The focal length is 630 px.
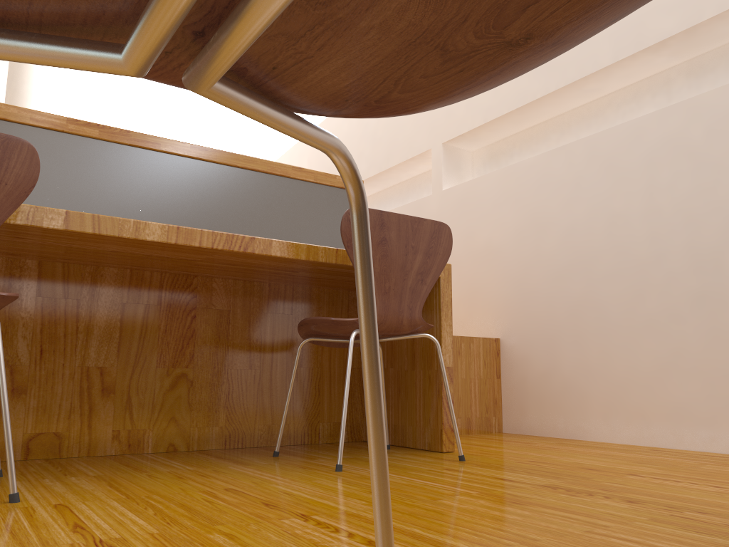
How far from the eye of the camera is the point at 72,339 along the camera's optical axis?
6.04 ft

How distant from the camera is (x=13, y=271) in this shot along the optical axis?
1782 mm

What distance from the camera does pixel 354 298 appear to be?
7.91 ft

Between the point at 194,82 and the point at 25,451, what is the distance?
1.81m

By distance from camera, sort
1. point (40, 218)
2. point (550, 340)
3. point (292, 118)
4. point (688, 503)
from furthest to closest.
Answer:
point (550, 340), point (40, 218), point (688, 503), point (292, 118)

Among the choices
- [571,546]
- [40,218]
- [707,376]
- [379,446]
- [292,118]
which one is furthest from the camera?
[707,376]

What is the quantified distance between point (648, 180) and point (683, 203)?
6.6 inches

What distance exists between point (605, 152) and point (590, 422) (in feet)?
3.46

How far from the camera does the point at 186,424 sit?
1992mm

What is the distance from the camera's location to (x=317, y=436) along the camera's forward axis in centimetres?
224

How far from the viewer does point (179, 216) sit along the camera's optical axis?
6.95 feet

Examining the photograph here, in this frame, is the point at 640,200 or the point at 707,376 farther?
the point at 640,200

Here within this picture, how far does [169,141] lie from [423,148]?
1.69m

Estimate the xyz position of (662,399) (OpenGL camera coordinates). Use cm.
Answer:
(104, -44, -219)

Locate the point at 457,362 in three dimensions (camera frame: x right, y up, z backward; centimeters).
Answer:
(40, -38, -270)

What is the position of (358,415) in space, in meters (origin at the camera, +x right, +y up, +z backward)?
(-0.02, -0.53, -2.35)

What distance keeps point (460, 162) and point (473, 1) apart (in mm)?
3255

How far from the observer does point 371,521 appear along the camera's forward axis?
3.31ft

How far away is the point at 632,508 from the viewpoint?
112cm

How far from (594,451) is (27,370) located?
1.73 m

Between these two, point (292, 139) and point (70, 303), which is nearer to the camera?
point (70, 303)

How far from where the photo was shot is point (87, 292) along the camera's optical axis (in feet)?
6.18

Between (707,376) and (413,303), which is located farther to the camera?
(707,376)
